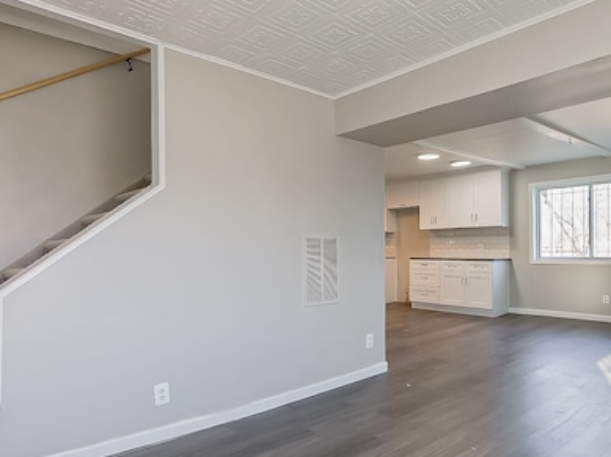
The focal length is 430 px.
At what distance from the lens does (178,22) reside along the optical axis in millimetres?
2555

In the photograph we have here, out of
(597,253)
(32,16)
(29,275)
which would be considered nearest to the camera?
(29,275)

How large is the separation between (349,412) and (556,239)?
561cm

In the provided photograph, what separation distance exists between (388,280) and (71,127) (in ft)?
21.7

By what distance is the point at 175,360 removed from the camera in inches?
106

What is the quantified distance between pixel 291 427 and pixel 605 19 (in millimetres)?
2918

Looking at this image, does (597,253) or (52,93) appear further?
(597,253)

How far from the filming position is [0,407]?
2.09 meters

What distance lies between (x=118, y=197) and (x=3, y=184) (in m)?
0.70

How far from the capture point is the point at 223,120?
3013mm

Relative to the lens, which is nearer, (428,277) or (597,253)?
(597,253)

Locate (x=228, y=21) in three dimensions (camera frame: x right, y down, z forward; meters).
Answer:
(-0.43, -1.15, 2.53)

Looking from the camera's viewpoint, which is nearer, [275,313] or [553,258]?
[275,313]

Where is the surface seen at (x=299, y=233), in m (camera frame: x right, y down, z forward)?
(-0.04, 0.05, 3.39)

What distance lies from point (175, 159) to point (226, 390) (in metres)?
1.57

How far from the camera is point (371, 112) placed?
11.1 feet

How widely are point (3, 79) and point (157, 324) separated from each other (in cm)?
200

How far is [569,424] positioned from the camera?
2.65m

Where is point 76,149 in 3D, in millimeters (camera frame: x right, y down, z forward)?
(-1694, -563, 3307)

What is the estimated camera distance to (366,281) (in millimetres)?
3878

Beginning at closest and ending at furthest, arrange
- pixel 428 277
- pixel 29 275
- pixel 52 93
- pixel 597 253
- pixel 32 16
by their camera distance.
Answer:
pixel 29 275 < pixel 32 16 < pixel 52 93 < pixel 597 253 < pixel 428 277

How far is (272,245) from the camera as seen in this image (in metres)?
3.21

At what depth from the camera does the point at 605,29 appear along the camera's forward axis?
221 centimetres
